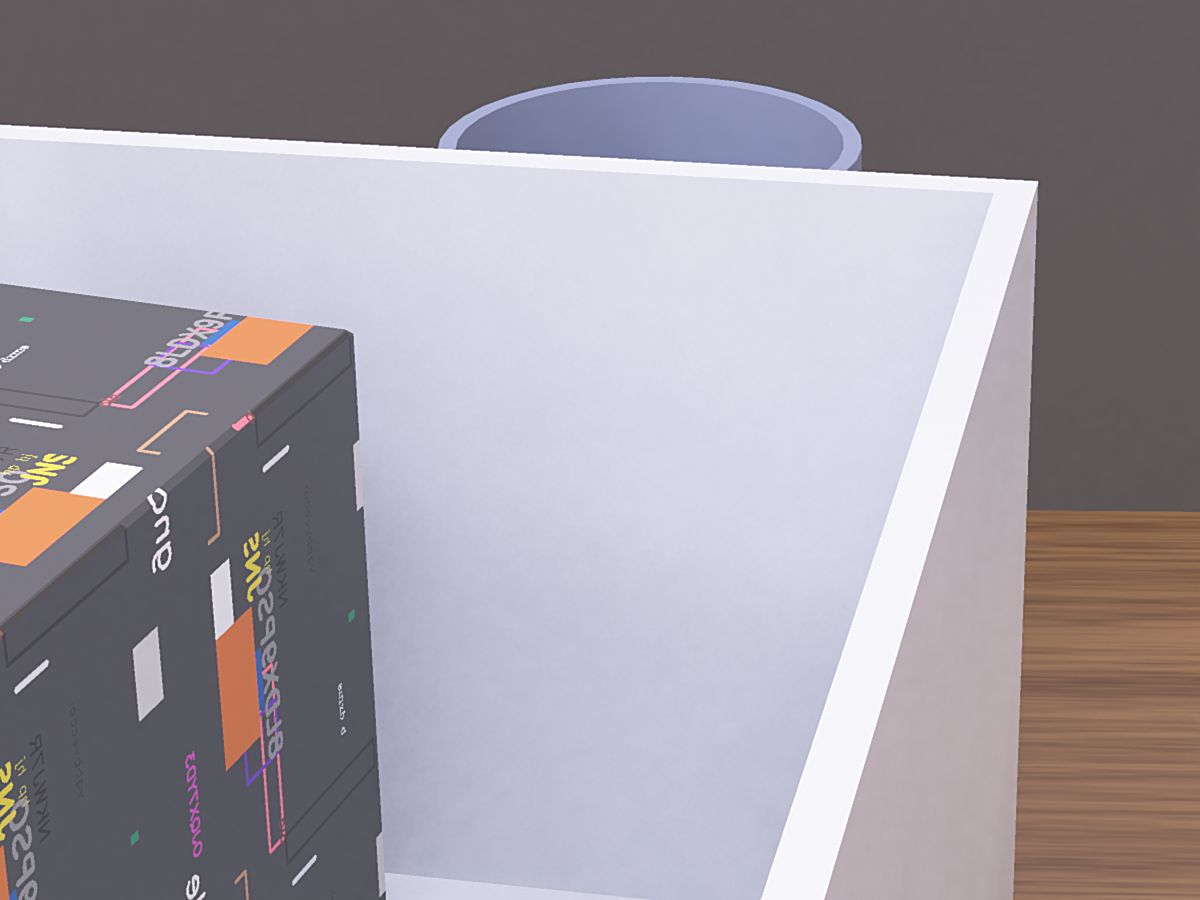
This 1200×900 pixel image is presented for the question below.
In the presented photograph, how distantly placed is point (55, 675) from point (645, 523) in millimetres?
125

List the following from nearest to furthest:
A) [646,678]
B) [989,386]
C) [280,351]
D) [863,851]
[863,851] → [989,386] → [280,351] → [646,678]

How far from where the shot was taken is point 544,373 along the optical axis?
0.472 metres

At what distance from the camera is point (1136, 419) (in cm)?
77.0

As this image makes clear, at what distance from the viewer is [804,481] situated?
0.470 m

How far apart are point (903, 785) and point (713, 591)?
5.51 inches

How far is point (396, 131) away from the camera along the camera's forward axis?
0.753m

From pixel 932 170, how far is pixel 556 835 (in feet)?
0.935

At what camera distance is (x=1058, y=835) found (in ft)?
1.721

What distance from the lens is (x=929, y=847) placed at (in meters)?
0.372

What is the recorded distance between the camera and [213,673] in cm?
41.2

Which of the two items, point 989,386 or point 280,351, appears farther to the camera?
point 280,351

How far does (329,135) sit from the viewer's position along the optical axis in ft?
2.475

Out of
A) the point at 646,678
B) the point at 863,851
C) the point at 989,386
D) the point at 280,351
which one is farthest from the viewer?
the point at 646,678

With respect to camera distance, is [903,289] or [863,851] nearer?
[863,851]

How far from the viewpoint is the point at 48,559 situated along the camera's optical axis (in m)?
0.376

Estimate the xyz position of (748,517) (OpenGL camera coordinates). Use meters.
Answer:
(0.021, -0.010, -0.474)

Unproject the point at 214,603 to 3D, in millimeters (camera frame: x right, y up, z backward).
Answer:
(-47, -19, -409)

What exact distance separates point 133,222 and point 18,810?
5.06 inches

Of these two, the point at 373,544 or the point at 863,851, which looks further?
the point at 373,544

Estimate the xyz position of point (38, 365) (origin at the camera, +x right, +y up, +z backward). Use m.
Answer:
(-0.072, 0.011, -0.428)

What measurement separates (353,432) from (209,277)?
48mm

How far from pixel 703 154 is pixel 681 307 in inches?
5.41
